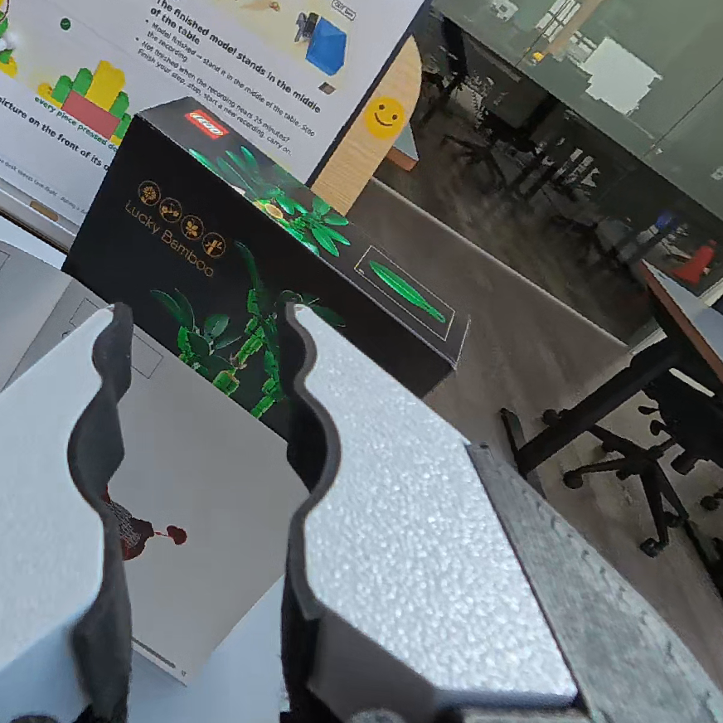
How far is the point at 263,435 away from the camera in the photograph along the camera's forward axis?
0.355 metres

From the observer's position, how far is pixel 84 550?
72mm

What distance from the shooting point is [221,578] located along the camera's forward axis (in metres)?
0.388

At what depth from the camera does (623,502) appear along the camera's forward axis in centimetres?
305.5

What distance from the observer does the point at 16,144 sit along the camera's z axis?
0.388 metres

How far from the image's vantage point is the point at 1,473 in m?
0.080
